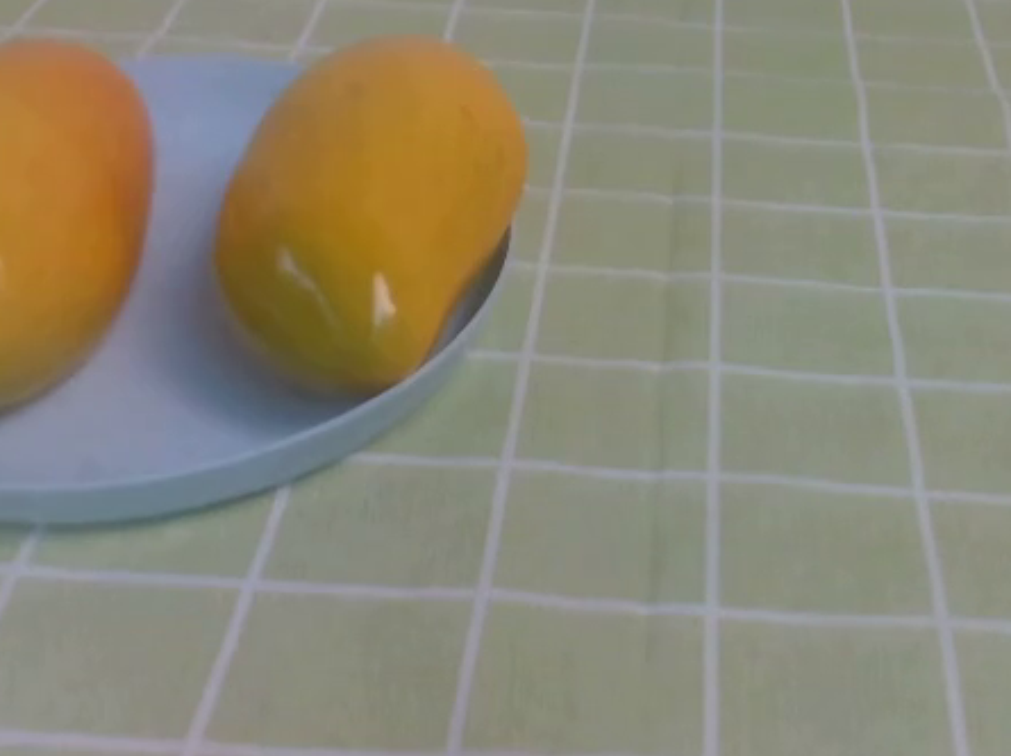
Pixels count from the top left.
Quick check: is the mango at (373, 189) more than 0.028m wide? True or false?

true

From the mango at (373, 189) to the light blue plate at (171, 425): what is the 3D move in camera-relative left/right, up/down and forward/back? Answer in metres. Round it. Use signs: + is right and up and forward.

[-0.05, -0.06, 0.00]

